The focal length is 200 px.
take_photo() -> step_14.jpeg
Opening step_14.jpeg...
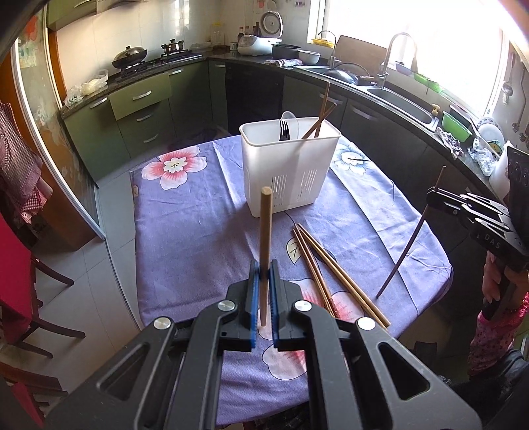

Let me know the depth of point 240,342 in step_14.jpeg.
2.6 inches
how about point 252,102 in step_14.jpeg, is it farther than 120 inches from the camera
no
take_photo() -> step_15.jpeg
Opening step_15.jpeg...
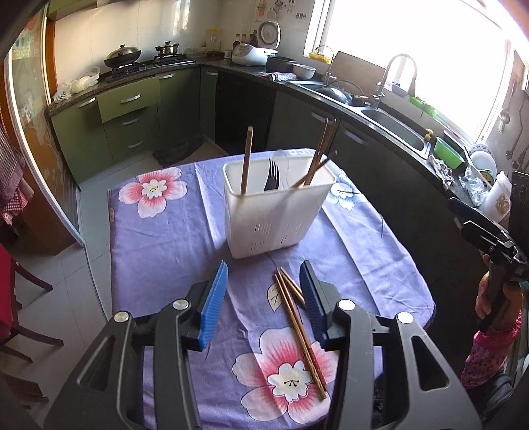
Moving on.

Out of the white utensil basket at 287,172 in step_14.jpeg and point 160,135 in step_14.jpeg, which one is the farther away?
point 160,135 in step_14.jpeg
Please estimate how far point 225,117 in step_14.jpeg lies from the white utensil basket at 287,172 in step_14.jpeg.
62.1 inches
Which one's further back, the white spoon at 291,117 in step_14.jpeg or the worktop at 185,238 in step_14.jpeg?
the worktop
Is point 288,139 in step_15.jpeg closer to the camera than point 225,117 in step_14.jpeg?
yes
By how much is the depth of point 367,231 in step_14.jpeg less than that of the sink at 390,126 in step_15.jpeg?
21.7 inches
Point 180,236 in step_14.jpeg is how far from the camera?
13.2 inches
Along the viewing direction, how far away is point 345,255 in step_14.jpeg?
12.7 inches
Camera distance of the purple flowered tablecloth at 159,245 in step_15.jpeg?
12.9 inches
